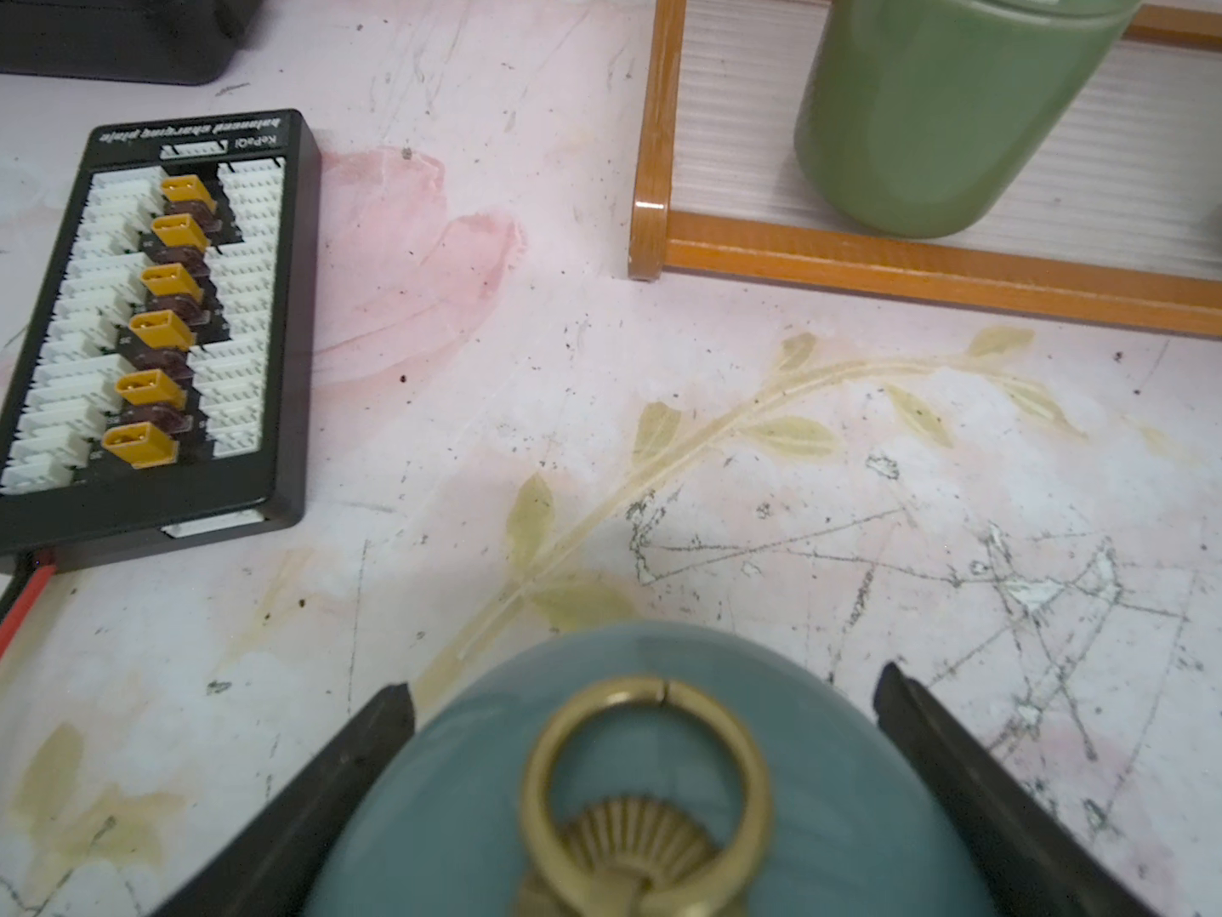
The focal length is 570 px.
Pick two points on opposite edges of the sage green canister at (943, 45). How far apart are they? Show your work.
True size ≈ 6.9 cm
Edges: (831, 8), (1078, 89)
Size in the image = √((1078 − 831)² + (89 − 8)²) = 260 px
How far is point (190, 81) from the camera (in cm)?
23.1
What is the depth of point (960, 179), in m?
0.17
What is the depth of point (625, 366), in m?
0.19
